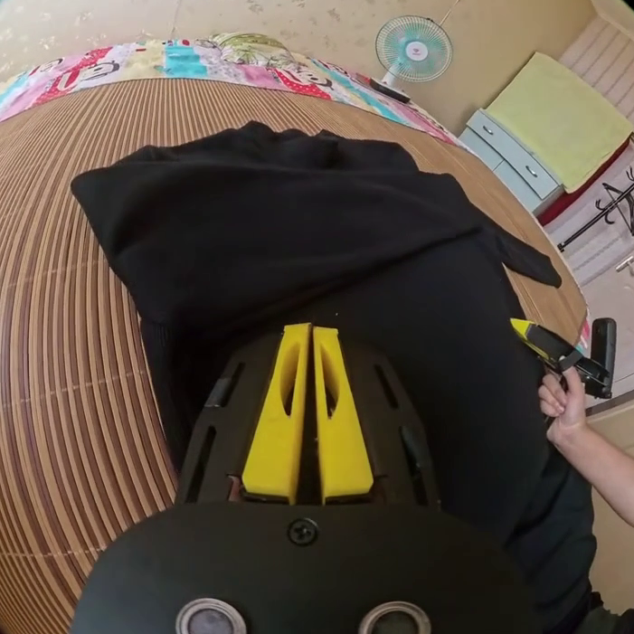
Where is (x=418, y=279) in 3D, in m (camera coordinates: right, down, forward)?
(0.125, -0.048, 0.300)

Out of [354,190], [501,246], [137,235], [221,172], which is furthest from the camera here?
[501,246]

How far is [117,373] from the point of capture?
0.468 feet

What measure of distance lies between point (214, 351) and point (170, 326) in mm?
40

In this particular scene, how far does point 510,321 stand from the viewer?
360 mm

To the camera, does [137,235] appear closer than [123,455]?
No

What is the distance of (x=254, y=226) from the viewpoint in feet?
0.757

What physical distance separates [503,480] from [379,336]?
247mm

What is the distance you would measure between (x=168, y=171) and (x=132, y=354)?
16.7 centimetres

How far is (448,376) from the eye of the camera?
0.252m

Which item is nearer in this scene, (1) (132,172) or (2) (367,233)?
(1) (132,172)

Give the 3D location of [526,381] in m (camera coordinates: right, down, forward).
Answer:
(0.336, 0.097, 0.315)

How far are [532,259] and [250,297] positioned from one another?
77.3 centimetres

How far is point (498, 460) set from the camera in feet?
0.752

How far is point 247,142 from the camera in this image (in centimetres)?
30.0

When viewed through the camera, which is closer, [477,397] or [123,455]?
[123,455]

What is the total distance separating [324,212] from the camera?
11.19 inches

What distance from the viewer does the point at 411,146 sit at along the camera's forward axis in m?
0.655

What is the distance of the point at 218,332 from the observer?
171 mm

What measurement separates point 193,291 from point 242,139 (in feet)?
0.874

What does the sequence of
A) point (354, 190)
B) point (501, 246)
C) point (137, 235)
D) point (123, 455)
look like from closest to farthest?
1. point (123, 455)
2. point (137, 235)
3. point (354, 190)
4. point (501, 246)

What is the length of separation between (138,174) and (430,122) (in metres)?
1.550

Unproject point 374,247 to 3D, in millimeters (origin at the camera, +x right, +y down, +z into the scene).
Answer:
(67, -82, 287)
